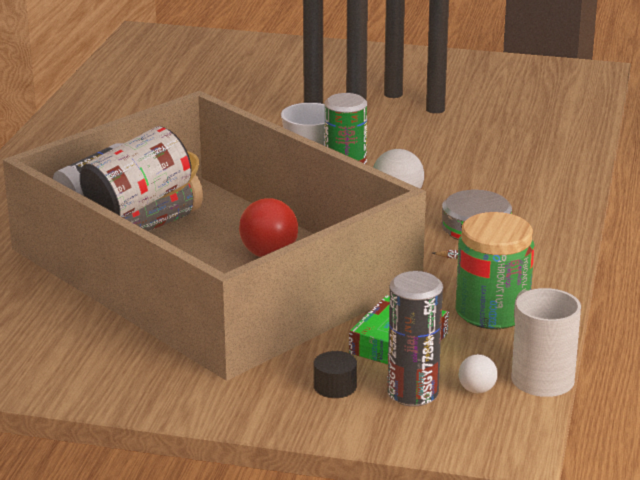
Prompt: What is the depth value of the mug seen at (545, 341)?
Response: 164 centimetres

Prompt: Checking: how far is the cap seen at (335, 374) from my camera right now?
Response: 166 centimetres

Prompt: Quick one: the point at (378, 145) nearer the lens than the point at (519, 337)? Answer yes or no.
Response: No

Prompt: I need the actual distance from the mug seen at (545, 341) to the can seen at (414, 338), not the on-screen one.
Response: 14 centimetres

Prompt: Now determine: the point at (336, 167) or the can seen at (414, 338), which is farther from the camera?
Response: The point at (336, 167)

